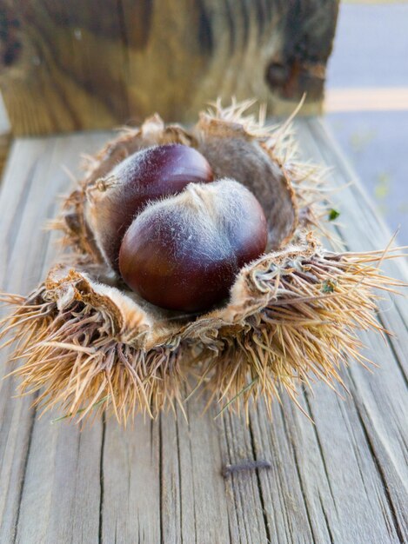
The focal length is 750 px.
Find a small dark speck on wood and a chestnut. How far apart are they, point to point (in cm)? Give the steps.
Small dark speck on wood: pixel (244, 467), depth ≈ 13.4 cm
Chestnut: pixel (192, 245), depth ≈ 12.6 cm
Difference in the image plane ≈ 4.0 cm
Depth difference = 13.4 − 12.6 = 0.8 cm
Straight-line distance = √(difference in the image plane² + depth difference²) = √(4.0² + 0.8²) = 4.1 cm
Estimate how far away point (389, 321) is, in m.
0.15
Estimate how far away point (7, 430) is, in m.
0.14
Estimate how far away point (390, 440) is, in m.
0.14
